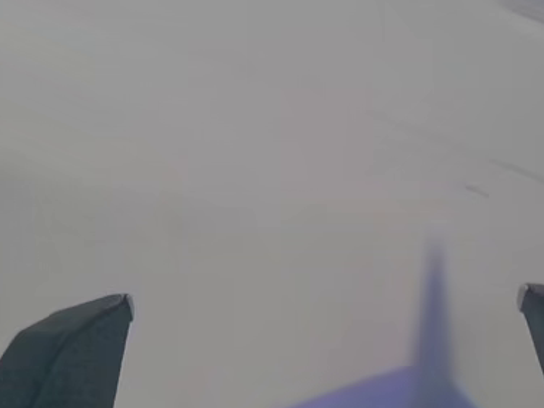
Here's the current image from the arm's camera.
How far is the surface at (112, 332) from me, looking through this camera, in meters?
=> Estimated at 0.092 meters.
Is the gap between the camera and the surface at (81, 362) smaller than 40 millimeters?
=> no
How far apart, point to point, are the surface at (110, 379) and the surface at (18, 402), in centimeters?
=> Straight line: 2.8 centimeters.
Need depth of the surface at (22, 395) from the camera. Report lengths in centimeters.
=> Roughly 6.4 centimeters from the viewpoint.
